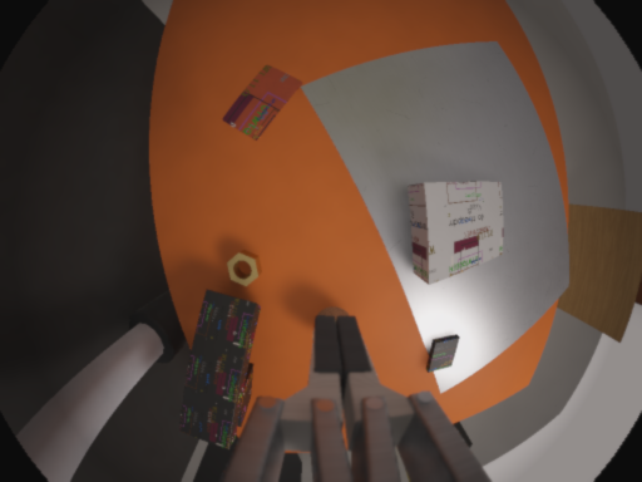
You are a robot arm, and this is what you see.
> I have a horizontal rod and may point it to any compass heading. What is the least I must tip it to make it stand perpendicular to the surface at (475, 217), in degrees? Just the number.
74
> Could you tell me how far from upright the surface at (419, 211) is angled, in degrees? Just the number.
0
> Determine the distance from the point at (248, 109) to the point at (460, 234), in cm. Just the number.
26.7
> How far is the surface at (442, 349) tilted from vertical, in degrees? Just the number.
89
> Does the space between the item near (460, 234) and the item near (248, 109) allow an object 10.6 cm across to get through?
Yep.
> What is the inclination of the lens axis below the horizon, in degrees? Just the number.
80
